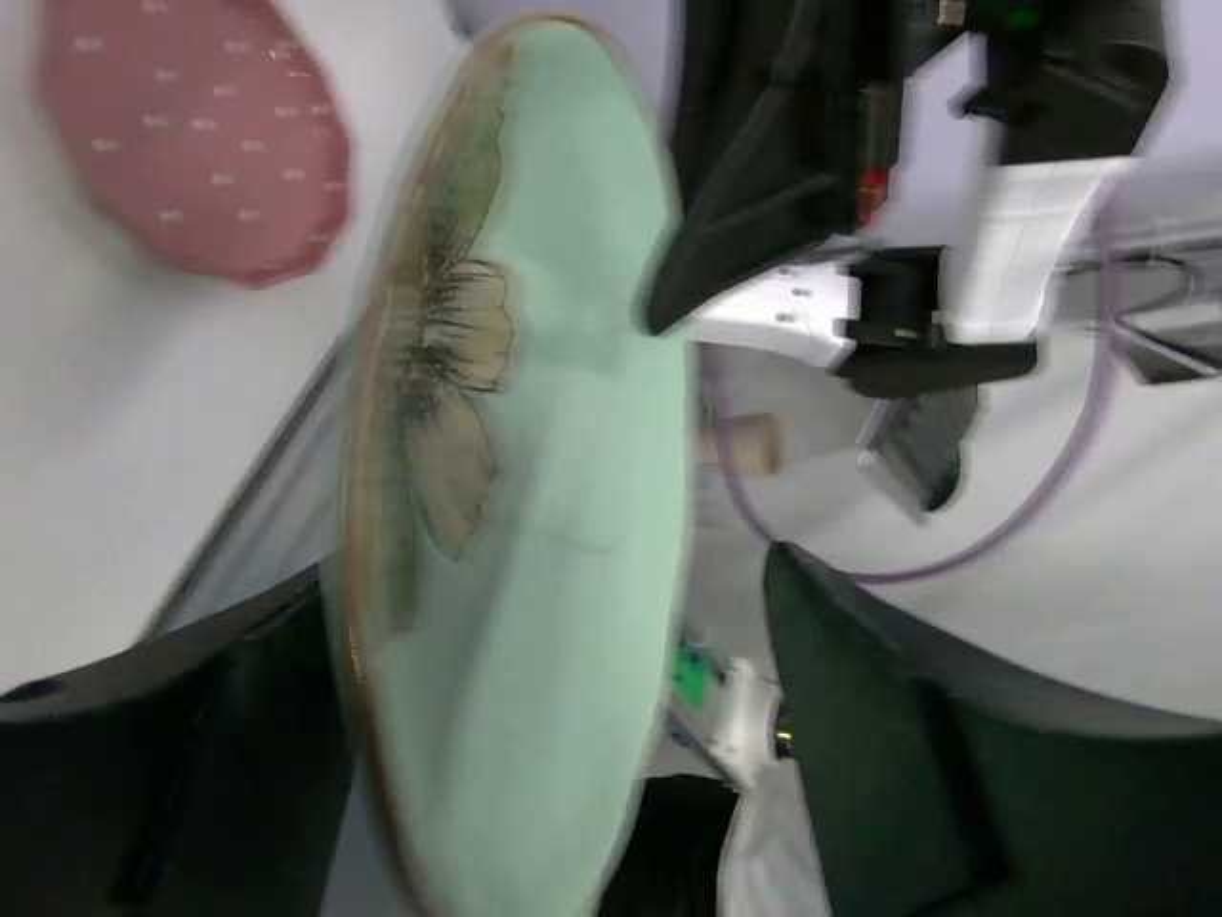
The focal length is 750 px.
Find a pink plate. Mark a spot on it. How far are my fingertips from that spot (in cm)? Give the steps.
Where the fingertips would meet: at (578, 552), depth ≈ 14.9 cm
Pink plate: at (193, 109), depth ≈ 43.8 cm
Forward = object depth − fingertip depth = 43.8 − 14.9 = 28.9 cm
Right of the fingertips ≈ -24.0 cm
Down from the fingertips ≈ -22.7 cm
Straight-line distance = √(forward² + right² + down²) = √(28.9² + (-24.0)² + (-22.7)²) = 43.9 cm
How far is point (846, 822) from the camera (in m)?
0.098
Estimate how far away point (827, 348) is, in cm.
51.3
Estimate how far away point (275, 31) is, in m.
0.480
